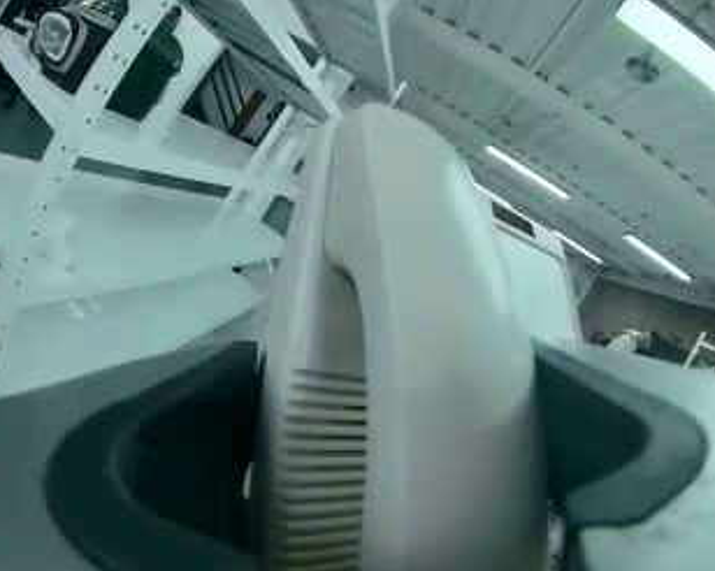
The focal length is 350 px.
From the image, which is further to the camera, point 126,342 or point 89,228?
point 126,342

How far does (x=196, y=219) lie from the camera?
1.689 meters

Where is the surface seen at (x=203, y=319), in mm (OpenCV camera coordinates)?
(-819, 208, 1881)

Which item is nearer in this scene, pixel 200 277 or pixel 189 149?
pixel 189 149

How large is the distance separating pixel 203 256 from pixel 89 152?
870 millimetres

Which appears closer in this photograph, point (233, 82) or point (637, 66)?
point (637, 66)

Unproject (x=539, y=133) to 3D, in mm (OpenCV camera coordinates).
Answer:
(2158, -1672, 3499)

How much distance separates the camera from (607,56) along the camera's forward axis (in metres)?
1.706

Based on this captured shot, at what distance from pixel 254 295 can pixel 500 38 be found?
2.854 metres

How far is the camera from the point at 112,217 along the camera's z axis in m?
1.103

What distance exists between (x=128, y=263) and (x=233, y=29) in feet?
3.050

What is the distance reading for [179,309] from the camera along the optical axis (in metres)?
1.802

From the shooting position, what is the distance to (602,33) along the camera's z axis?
1533mm

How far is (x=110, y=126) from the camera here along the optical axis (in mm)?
610

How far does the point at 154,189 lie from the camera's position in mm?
1592

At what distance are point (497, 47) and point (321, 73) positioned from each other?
1621 millimetres

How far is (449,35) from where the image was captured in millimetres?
2521
